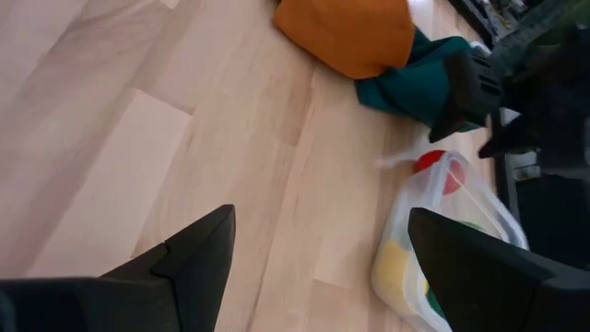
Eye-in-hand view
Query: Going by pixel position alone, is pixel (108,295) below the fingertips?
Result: Yes.
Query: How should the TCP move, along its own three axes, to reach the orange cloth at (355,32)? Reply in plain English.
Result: The arm brings its fingertips to the orange cloth at (355,32) by translating the gripper 4.8 centimetres right, 7.8 centimetres up and 22.4 centimetres forward.
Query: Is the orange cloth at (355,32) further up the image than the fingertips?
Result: Yes.
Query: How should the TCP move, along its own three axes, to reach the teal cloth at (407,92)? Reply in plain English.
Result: The arm brings its fingertips to the teal cloth at (407,92) by translating the gripper 11.9 centimetres right, 1.8 centimetres up and 25.9 centimetres forward.
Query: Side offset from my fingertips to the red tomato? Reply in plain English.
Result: The side-to-side move that centers the gripper on the red tomato is 16.5 centimetres right.
